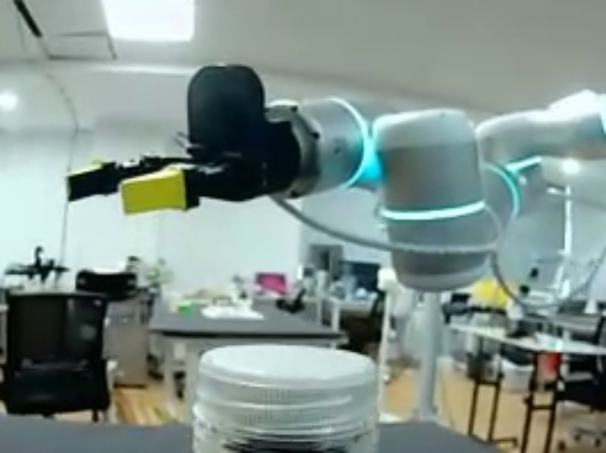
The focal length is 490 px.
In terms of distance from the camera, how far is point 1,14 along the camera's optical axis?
218.6 centimetres

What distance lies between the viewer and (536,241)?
4302mm

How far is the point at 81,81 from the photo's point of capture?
301.6cm

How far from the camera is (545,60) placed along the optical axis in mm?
2741

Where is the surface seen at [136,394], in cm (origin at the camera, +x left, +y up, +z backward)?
(104.0, -102.1, -274.7)

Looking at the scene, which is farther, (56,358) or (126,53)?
(126,53)

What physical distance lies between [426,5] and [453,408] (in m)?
2.928

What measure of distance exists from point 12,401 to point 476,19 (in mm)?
2857

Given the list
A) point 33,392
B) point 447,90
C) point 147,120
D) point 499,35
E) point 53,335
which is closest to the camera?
point 33,392

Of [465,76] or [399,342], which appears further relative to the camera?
[399,342]

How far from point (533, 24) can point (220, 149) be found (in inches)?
104.35

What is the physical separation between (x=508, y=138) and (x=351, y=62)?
258.7 centimetres

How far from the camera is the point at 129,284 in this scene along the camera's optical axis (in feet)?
7.373

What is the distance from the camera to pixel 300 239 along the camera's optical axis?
4.133m

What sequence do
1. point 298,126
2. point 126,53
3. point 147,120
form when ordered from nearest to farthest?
1. point 298,126
2. point 126,53
3. point 147,120

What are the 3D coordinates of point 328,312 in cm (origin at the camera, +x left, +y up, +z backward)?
(-22.4, -76.0, -426.2)

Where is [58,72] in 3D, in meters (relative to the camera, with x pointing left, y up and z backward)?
(1.629, 1.080, -2.862)

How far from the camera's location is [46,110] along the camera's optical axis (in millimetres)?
3448

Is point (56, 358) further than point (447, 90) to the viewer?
No

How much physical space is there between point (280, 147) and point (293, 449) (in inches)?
12.94

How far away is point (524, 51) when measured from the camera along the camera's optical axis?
8.781 feet

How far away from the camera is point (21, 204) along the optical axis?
3588mm

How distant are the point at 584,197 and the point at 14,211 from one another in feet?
17.500
